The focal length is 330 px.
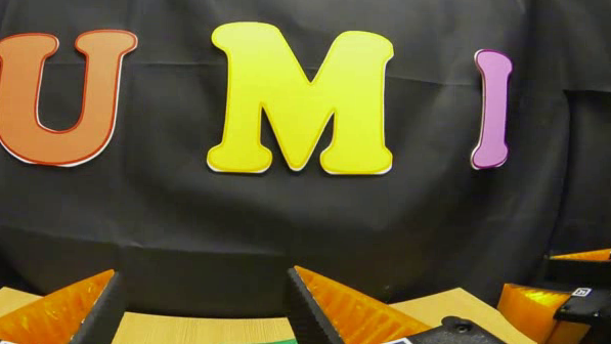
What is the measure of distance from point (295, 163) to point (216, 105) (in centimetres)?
17.4

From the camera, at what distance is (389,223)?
0.625 metres

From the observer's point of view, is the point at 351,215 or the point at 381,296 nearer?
the point at 351,215

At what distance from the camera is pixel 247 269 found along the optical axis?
55.9 cm

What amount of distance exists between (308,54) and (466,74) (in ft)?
1.144

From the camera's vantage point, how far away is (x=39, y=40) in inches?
16.02

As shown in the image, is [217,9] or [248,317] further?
[248,317]

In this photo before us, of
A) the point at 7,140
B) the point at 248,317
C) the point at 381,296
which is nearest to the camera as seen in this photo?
the point at 7,140

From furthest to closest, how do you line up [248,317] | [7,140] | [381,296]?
[381,296], [248,317], [7,140]

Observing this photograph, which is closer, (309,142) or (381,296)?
(309,142)

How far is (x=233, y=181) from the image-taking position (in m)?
0.539

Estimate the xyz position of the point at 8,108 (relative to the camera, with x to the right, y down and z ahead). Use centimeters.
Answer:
(-53.5, -12.8, 40.5)

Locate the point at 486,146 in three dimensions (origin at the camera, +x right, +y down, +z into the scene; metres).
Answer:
(0.393, -0.047, 0.619)

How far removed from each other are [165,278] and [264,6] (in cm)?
59.2

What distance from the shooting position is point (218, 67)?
20.17 inches

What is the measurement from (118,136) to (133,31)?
0.722ft

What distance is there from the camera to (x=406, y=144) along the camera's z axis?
24.54 inches

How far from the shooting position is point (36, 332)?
68 millimetres

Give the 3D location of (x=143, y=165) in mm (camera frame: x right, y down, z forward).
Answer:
(-268, -10, 497)

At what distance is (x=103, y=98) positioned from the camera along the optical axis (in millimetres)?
463

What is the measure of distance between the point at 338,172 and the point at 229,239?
0.750ft

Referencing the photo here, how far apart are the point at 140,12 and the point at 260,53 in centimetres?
23.8

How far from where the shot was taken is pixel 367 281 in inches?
25.20
